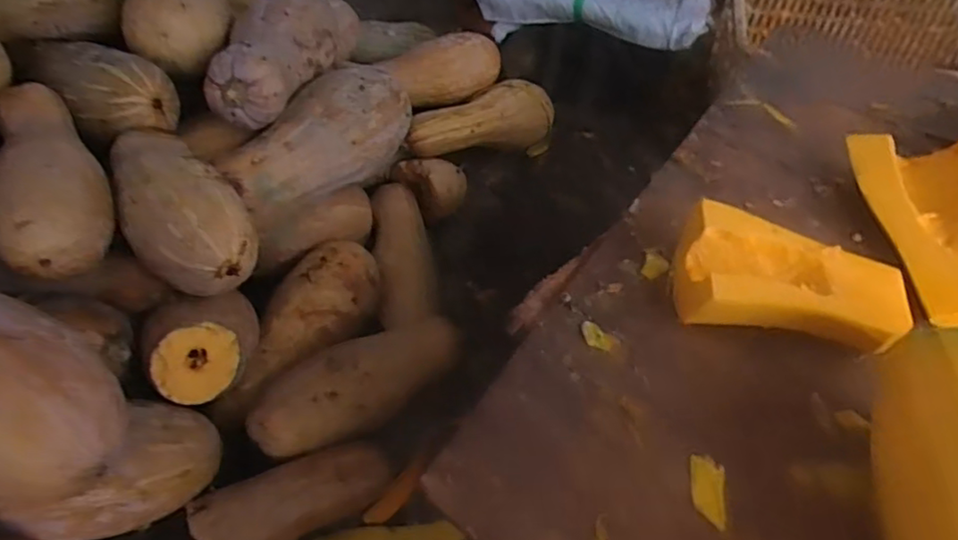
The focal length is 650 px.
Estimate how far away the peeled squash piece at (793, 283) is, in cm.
50.7
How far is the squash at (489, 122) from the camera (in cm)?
113.1
